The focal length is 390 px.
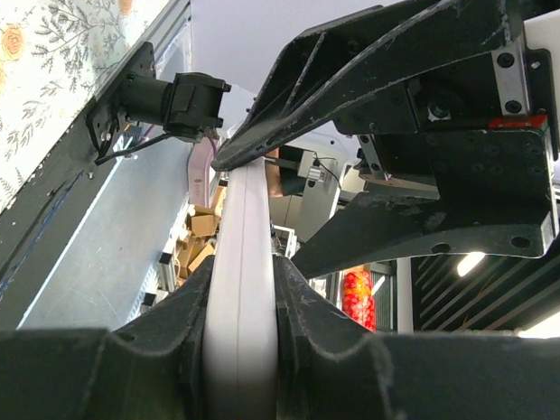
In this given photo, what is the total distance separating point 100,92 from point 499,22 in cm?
46.9

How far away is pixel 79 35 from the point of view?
0.41 meters

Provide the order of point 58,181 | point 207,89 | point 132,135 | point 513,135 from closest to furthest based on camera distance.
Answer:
point 513,135
point 58,181
point 207,89
point 132,135

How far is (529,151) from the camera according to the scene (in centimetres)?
16.4

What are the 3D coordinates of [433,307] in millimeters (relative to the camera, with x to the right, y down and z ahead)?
(1646, 1056, 4288)

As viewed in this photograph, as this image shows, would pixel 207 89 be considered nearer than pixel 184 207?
Yes

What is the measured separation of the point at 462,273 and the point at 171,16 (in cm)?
391.9

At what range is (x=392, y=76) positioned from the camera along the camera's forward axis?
15.1 cm

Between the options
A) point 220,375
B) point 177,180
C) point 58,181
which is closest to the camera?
point 220,375

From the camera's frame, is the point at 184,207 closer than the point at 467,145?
No

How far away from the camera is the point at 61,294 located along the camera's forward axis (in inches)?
18.85

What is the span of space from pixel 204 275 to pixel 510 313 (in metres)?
3.68

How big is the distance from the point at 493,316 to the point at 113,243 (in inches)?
139.13

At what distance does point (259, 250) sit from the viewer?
0.11 m

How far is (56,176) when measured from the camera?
1.372 ft

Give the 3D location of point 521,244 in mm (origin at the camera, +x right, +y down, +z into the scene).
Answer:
(109, 16, 182)

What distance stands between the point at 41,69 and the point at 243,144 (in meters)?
0.31

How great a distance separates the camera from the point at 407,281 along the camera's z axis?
485.5 cm

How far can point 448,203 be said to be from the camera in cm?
20.0

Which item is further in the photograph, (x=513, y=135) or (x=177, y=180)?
(x=177, y=180)

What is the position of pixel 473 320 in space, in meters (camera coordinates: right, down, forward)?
(1.744, 0.997, 3.598)

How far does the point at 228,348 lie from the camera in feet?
0.26

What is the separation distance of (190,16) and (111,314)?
0.59 m
